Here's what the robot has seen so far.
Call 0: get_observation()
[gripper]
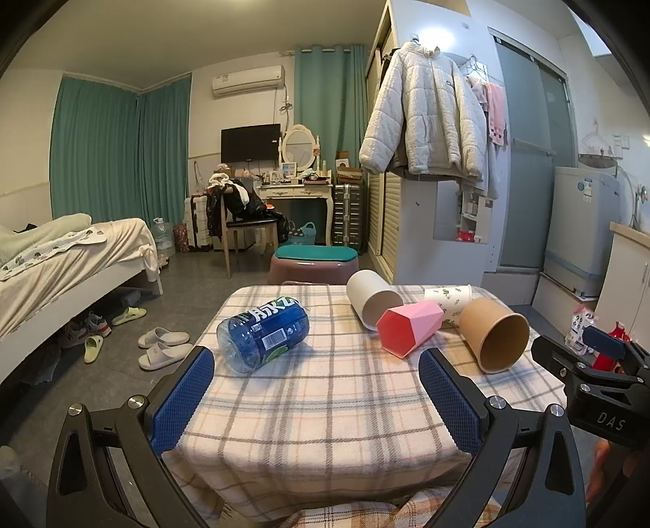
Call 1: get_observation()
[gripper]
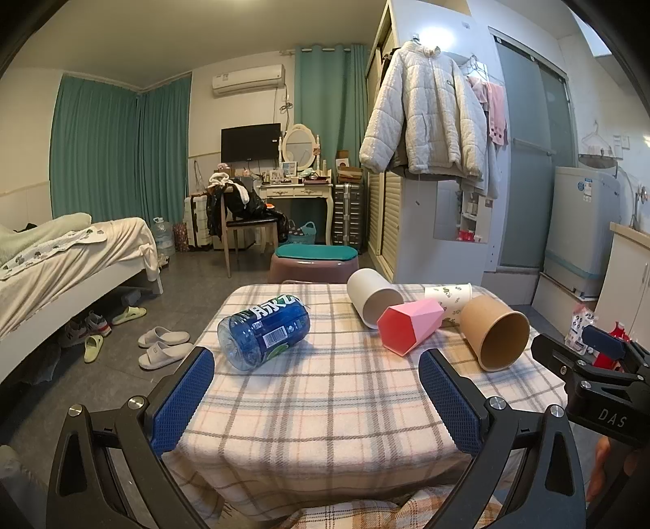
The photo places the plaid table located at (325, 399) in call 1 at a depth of 249 mm.
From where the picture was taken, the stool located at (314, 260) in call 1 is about 858 mm away.
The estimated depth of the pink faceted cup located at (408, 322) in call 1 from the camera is 295 mm.
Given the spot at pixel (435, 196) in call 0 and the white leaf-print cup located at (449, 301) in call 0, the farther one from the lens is the spot at pixel (435, 196) in call 0.
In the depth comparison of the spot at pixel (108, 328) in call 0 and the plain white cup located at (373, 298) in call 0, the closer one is the plain white cup located at (373, 298) in call 0.
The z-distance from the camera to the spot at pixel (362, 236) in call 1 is 2534 mm.
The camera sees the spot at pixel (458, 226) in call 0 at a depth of 1311 mm.
